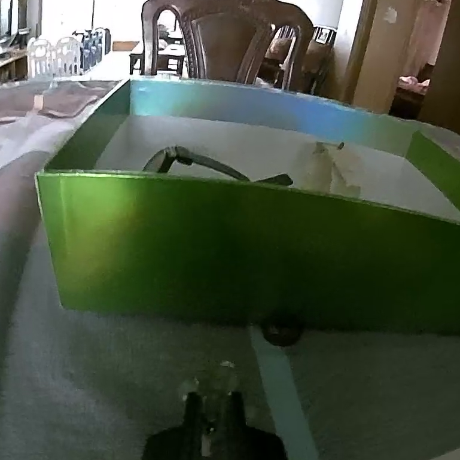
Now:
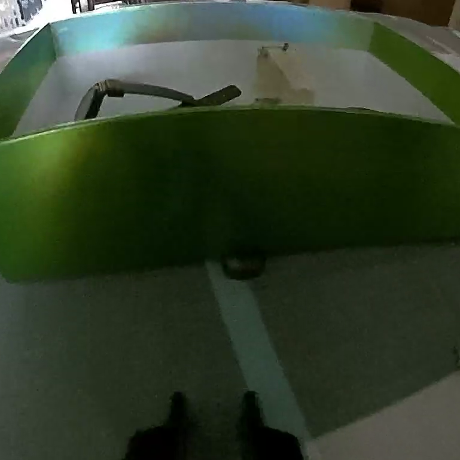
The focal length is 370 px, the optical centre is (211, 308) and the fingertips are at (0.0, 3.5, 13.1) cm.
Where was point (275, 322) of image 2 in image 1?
[305, 385]
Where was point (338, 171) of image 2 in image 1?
[376, 260]
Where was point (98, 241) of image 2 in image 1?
[161, 286]
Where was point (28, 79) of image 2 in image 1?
[106, 127]
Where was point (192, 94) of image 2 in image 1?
[249, 177]
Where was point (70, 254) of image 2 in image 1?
[128, 291]
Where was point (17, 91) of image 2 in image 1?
[100, 136]
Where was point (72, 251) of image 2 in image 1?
[130, 288]
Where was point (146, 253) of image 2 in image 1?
[200, 307]
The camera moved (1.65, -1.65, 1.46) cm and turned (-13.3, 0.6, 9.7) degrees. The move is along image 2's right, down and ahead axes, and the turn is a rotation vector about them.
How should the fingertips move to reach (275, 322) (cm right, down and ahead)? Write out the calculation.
Match in image 1: (305, 385)
Lens distortion: small
With the camera's turn undone = (305, 385) rotated by (13.3, -0.6, -9.7) degrees = (304, 282)
Shift in y = 282 - 322 = -40 px
Pixels from centre = 282 - 308 = -26 px
Depth = (focal length · move down - pixels from centre · move ahead) / shift = (370 · (-1.65) - (-26) · 1.46) / (-40) = (-610.5 - (-37.96)) / (-40) = -572.54 / (-40) = 14.3 cm
Right of the camera = (x - centre x) · depth / focal length = (275 - 211) · 14.3 / 370 = 2.5 cm
Down from the camera = (y - centre y) · depth / focal length = (322 - 308) · 14.3 / 370 = 0.5 cm
Offset = (right, down, depth) - fingertips = (2.5, 0.5, 14.3) - (0.0, 3.5, 13.1) = (2.5, -3.0, 1.2) cm
Between the fingers? no
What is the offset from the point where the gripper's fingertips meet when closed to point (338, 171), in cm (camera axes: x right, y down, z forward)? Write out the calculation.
Match in image 1: (376, 260)
Lens distortion: too large to triangulate
Depth by eye ≈ 12.7 cm
Right of the camera ≈ 4.8 cm
Down from the camera ≈ -5.2 cm
Offset = (right, down, depth) - fingertips = (4.8, -5.2, 12.7) - (0.0, 3.5, 13.1) = (4.8, -8.7, -0.4) cm
Between the fingers? no
